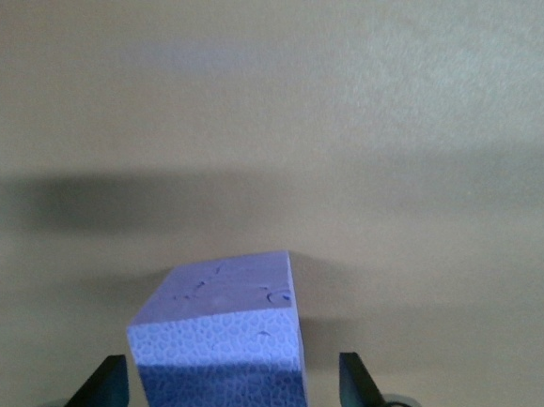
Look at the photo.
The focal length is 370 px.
The left/right displacement of the purple block seen at (224,375) relative to the tool tip is 0.2 cm to the left.
From the viewpoint of this photo, the purple block seen at (224,375) is 12.9 cm away.
